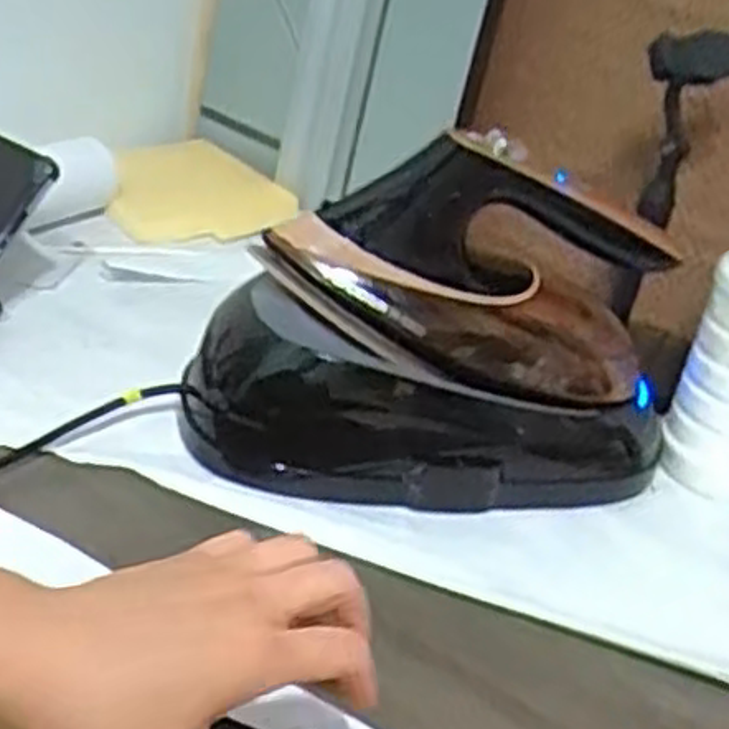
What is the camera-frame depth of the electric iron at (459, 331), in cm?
63.7
